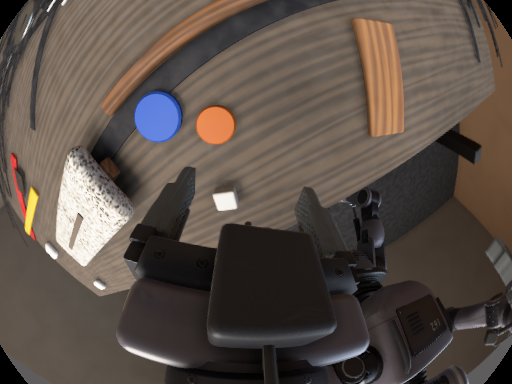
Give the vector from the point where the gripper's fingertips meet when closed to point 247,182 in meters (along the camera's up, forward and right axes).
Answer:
(0.016, 0.174, -0.009)

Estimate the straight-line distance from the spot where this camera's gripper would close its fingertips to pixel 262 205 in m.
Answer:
0.207

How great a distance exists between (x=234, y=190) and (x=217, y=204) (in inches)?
1.61

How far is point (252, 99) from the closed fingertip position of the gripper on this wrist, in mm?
170

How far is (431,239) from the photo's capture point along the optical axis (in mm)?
1353

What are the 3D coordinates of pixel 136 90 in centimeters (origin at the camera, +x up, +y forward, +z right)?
(17.1, 22.2, -20.1)

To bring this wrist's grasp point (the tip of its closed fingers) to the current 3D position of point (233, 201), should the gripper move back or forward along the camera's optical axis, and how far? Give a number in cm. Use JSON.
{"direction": "forward", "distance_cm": 16.2}

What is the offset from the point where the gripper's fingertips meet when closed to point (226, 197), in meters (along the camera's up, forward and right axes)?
(-0.011, 0.157, -0.046)

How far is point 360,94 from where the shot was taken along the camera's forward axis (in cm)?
24.3

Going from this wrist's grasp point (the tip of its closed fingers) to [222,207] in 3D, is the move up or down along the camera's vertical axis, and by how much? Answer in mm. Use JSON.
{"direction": "down", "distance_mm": 30}

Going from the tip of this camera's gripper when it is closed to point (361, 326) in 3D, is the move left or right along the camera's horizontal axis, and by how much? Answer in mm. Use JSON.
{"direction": "right", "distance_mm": 48}

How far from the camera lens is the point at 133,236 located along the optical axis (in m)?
0.072

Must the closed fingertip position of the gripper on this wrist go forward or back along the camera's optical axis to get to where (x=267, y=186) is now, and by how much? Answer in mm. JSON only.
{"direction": "forward", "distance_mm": 180}

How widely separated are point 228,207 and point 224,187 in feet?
0.123

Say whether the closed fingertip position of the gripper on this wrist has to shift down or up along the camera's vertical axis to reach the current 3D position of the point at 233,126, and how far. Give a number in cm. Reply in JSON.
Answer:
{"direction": "up", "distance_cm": 10.0}

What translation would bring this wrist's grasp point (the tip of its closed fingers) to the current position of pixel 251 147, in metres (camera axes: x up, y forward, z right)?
(0.073, 0.138, -0.001)

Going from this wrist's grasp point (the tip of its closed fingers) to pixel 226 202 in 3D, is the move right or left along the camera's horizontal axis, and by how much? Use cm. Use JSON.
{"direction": "left", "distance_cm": 4.7}

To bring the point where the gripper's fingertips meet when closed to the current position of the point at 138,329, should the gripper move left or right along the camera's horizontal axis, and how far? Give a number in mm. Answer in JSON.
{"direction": "left", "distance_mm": 29}

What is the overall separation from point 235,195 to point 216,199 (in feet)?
0.115

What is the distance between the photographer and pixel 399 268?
4.736 feet
